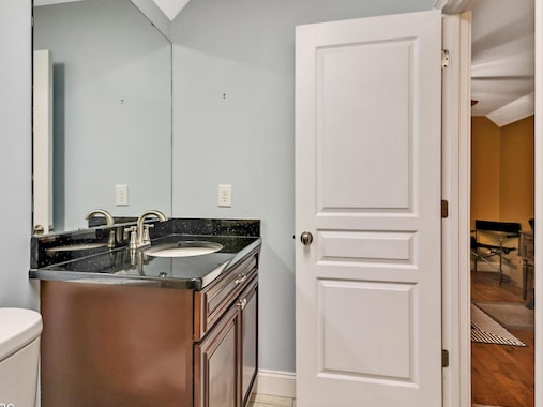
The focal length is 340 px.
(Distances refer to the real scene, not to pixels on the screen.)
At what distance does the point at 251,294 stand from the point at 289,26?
1512 mm

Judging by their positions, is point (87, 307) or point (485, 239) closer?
point (87, 307)

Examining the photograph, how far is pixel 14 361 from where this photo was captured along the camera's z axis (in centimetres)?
81

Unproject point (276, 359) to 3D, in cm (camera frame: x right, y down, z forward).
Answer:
(3, 90, 197)

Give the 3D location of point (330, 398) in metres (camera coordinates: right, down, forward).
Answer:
(0.30, 1.02, 1.78)

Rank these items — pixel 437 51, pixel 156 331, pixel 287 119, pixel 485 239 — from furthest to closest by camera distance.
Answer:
pixel 485 239, pixel 287 119, pixel 437 51, pixel 156 331

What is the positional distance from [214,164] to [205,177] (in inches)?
3.9

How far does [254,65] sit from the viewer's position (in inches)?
77.6

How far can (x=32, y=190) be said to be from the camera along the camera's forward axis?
3.72ft

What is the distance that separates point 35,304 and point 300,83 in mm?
1516

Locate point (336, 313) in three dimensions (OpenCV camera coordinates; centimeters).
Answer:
(34, 57, 177)

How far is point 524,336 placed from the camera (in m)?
2.93

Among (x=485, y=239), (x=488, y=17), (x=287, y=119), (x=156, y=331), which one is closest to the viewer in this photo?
(x=156, y=331)

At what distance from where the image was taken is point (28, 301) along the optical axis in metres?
1.12

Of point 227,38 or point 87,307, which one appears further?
point 227,38

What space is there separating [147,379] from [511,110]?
6049 mm

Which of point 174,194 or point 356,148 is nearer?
point 356,148

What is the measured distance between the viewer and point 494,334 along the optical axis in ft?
9.64

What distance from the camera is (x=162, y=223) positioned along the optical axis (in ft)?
6.43

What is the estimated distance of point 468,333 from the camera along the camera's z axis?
5.65ft

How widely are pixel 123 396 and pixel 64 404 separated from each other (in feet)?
0.75

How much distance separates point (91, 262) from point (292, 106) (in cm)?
131

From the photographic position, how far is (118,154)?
1667 millimetres
